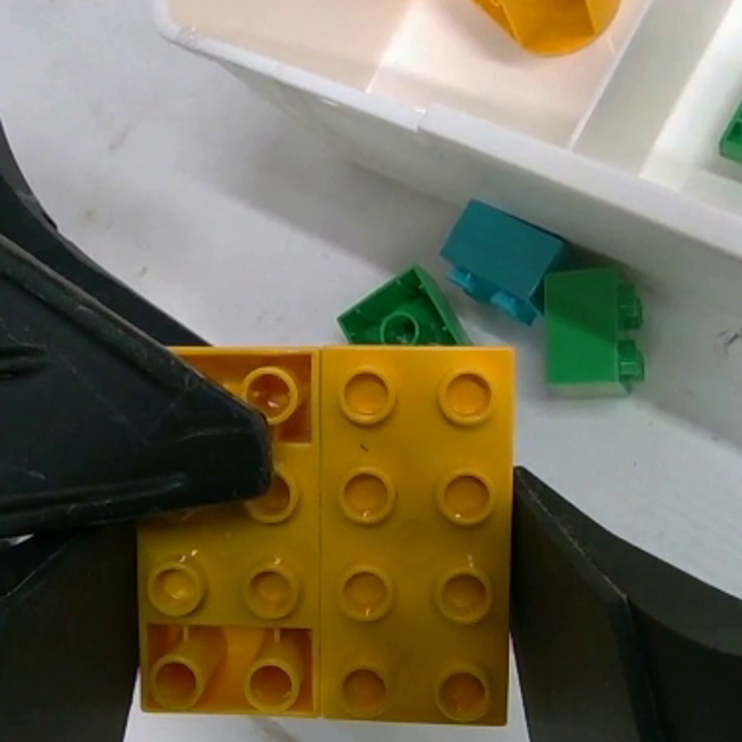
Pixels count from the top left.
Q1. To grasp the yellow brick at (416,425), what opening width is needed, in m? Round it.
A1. 0.03 m

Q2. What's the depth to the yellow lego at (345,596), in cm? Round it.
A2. Roughly 12 cm from the viewpoint.

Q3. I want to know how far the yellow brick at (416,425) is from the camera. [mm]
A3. Maybe 123 mm.

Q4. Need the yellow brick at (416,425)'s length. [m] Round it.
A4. Looks like 0.06 m.

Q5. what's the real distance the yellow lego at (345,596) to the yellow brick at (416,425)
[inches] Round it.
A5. 1 in

